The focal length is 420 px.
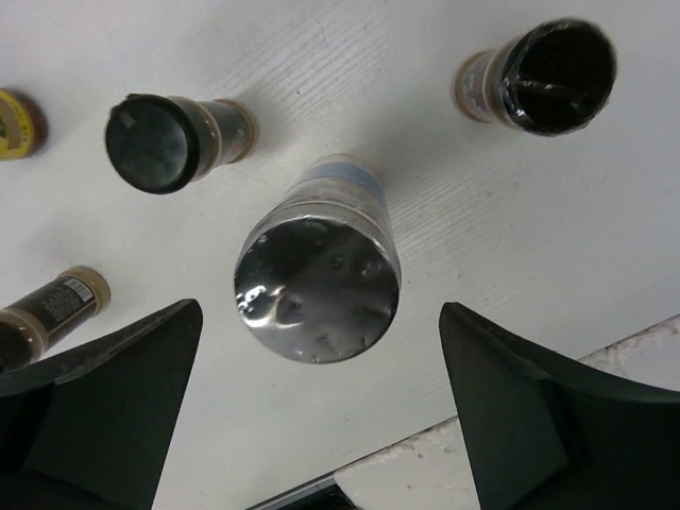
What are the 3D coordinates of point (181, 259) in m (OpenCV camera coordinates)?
(-0.112, -0.002, 0.300)

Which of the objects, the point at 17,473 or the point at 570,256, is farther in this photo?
the point at 570,256

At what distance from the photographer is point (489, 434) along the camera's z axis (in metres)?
0.104

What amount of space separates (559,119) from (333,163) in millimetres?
120

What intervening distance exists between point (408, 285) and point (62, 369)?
0.238m

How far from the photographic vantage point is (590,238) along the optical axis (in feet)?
0.899

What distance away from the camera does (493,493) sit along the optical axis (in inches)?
3.97

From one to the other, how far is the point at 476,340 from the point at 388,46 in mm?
197

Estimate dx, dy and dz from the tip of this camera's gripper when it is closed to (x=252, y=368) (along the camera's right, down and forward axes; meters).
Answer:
(-0.061, 0.067, 0.180)

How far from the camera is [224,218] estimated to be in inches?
11.29

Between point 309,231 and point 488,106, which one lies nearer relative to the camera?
point 309,231

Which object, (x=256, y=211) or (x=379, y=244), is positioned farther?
(x=256, y=211)

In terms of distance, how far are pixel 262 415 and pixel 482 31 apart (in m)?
0.318

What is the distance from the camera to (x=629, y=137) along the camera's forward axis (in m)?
0.250

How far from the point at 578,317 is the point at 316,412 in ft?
0.698

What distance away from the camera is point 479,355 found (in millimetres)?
110

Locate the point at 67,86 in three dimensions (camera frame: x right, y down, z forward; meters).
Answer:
(-0.172, -0.112, 0.263)

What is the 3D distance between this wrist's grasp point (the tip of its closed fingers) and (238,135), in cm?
12.9

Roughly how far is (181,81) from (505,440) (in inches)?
10.29

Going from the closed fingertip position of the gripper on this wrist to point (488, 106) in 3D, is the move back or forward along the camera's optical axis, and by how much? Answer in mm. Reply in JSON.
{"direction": "forward", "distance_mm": 35}

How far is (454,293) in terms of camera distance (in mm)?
295

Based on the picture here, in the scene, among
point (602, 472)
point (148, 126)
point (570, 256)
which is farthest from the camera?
point (570, 256)

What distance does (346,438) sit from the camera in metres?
0.348

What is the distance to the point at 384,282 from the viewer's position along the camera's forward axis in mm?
138

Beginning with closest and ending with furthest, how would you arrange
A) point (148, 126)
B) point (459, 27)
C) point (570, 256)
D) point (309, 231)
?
point (309, 231) → point (148, 126) → point (459, 27) → point (570, 256)

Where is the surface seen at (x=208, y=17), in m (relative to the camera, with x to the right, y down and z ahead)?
(-0.075, -0.145, 0.243)

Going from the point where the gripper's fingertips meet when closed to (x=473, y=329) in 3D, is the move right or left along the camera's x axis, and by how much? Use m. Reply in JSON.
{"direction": "right", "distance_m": 0.044}
